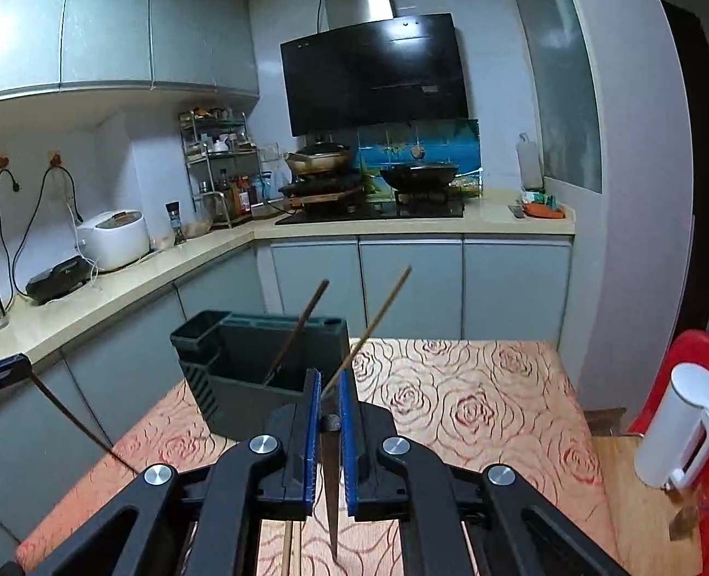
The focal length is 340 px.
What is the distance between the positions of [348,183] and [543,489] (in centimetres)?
129.1

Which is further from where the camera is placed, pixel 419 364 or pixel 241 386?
pixel 419 364

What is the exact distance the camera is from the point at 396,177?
1226 mm

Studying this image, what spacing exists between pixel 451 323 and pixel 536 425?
835mm

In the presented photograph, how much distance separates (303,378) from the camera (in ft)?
1.213

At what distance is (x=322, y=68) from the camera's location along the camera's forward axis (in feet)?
4.457

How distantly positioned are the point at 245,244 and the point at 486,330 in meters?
0.980

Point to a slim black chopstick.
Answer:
[331, 498]

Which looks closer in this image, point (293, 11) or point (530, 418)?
point (530, 418)

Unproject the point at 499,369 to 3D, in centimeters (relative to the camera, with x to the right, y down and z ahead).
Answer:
(23.5, 12.8, 49.7)

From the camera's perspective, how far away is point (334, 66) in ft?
4.406

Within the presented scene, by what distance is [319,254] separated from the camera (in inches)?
49.60

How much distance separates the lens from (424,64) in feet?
4.043

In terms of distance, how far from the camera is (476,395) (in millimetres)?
448

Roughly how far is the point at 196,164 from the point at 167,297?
32.73 inches

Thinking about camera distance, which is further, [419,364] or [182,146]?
[182,146]

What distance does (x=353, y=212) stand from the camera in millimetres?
1337

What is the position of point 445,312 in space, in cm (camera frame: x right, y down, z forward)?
(33.1, 8.7, 119.0)
